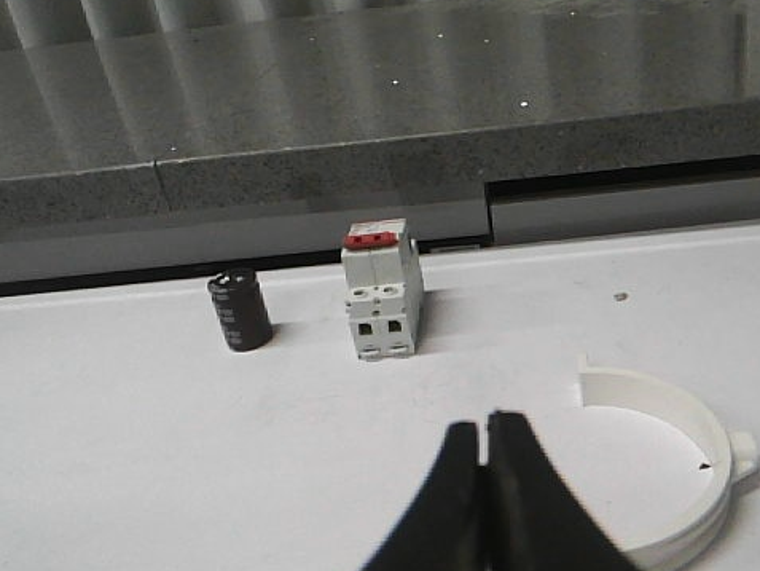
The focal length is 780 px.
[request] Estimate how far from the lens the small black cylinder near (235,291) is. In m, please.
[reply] 0.489 m
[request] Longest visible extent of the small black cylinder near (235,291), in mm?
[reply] 53 mm
